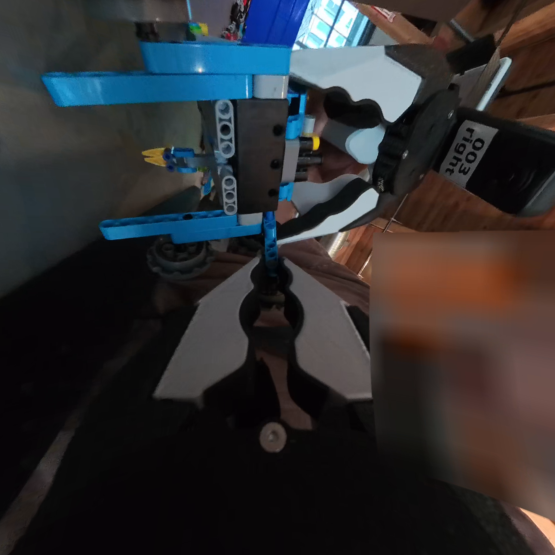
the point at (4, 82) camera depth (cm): 7.0
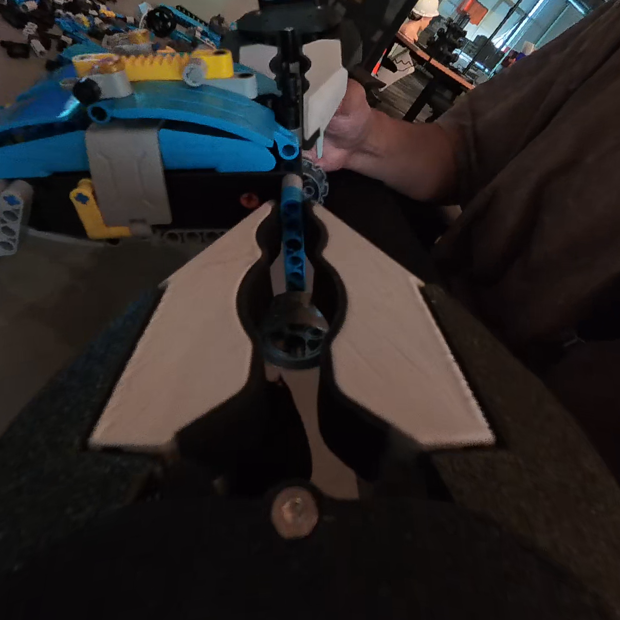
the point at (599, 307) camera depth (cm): 32.0
